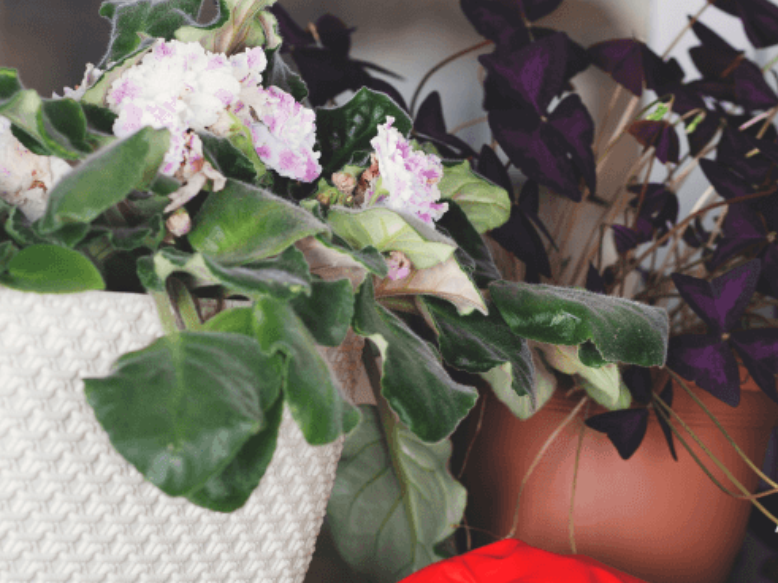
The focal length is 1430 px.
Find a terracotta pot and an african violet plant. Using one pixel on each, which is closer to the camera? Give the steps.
Terracotta pot: at (617, 490), depth: about 73.9 cm
African violet plant: at (214, 254), depth: about 54.9 cm
Depths: 54.9 < 73.9
Closer to the camera: african violet plant
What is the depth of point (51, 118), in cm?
55.7
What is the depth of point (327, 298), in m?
0.547
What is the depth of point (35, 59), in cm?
88.0
